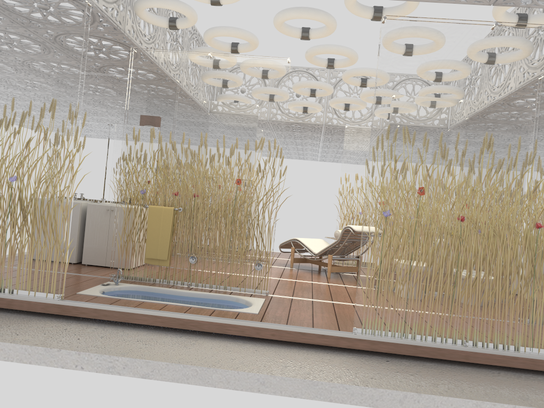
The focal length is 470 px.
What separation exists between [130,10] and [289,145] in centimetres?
851

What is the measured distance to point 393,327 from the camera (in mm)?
3795

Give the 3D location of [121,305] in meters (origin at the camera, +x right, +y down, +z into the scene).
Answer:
(-1.30, 0.88, 4.09)

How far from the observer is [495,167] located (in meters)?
3.74

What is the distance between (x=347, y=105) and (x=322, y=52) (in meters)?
3.28

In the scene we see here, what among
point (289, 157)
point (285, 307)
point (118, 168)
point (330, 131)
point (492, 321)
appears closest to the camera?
point (492, 321)

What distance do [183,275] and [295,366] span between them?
85.1 inches

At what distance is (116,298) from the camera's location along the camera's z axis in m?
4.32

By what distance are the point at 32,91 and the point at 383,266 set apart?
333 cm

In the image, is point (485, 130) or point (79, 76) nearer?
point (485, 130)

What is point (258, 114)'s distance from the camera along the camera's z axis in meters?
5.16

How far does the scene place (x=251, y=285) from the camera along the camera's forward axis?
16.9 ft

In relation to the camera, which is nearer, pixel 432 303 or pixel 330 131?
pixel 432 303

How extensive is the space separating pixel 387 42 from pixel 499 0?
0.96 m

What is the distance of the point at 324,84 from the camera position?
781 cm

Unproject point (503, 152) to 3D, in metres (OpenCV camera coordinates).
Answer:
(1.84, -0.41, 3.74)

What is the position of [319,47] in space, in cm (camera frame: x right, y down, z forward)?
(61, -202, 605)

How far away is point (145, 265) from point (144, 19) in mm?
2843

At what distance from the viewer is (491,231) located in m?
3.74

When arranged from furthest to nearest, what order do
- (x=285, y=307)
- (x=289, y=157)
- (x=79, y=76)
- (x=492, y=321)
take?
(x=289, y=157), (x=285, y=307), (x=79, y=76), (x=492, y=321)

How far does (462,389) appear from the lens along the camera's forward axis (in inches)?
128

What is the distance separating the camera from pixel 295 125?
10.3m
